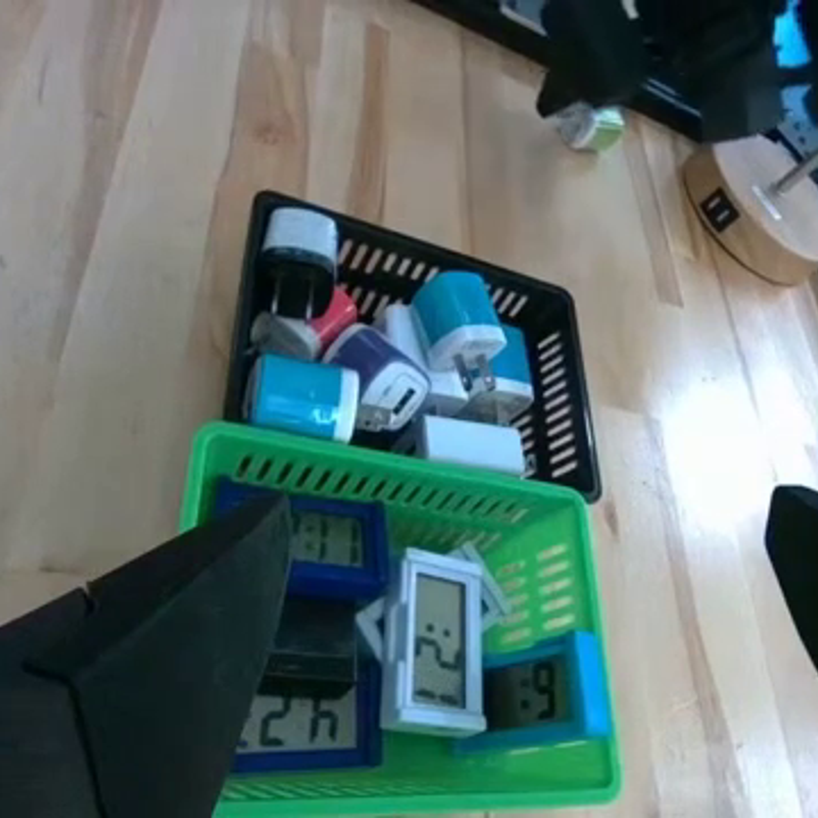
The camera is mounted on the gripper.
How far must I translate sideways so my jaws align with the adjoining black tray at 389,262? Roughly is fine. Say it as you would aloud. left two inches
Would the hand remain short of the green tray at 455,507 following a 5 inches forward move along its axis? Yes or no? yes
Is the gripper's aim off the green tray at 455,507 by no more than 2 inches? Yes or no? no
